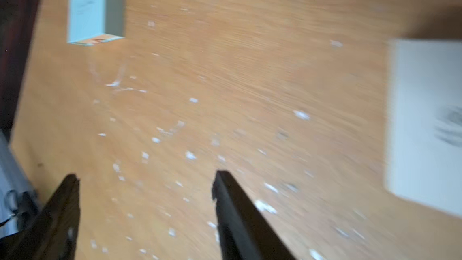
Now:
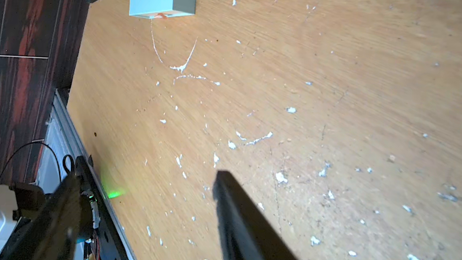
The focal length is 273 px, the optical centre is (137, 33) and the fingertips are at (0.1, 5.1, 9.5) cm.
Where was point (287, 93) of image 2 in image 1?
[189, 88]
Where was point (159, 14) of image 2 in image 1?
[94, 40]
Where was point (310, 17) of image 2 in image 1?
[199, 28]
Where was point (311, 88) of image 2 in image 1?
[204, 80]
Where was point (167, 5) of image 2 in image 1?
[99, 30]
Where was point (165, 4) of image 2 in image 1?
[97, 30]
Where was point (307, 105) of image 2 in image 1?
[202, 94]
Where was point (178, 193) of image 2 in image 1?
[117, 196]
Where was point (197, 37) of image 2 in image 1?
[125, 56]
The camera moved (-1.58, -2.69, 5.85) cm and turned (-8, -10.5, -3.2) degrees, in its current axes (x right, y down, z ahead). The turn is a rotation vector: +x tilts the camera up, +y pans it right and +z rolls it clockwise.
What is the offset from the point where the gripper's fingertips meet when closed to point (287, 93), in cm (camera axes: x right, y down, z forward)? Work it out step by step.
Match in image 1: (189, 88)
Lens distortion: small
With the camera's turn undone = (189, 88) rotated by (8, 10.5, 3.2) degrees = (240, 55)
Disparity in x = 240 - 287 = -47 px
Pixels from centre = 240 - 137 = 103 px
Depth = (focal length * move right - pixels from centre * move ahead) / disparity = (273 * (-1.58) - 103 * 5.85) / (-47) = (-431.34 - 602.55) / (-47) = -1033.89 / (-47) = 22.0 cm
Right of the camera ~ 12.1 cm
Down from the camera ~ 4.5 cm
From the fingertips = (right, down, depth) - fingertips = (12.1, 4.5, 22.0) - (0.1, 5.1, 9.5) = (12.0, -0.6, 12.5) cm
Between the fingers? no
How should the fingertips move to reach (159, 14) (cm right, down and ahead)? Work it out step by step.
Match in image 1: (94, 40)
Lens distortion: small
With the camera's turn undone = (94, 40) rotated by (8, 10.5, 3.2) degrees = (145, 1)
Disparity in x = 145 - 159 = -14 px
Pixels from centre = 145 - 137 = 8 px
Depth = (focal length * move right - pixels from centre * move ahead) / disparity = (273 * (-1.58) - 8 * 5.85) / (-14) = (-431.34 - 46.8) / (-14) = -478.14 / (-14) = 34.2 cm
Right of the camera ~ 2.8 cm
Down from the camera ~ -2.2 cm
From the fingertips = (right, down, depth) - fingertips = (2.8, -2.2, 34.2) - (0.1, 5.1, 9.5) = (2.7, -7.3, 24.7) cm
Between the fingers? no
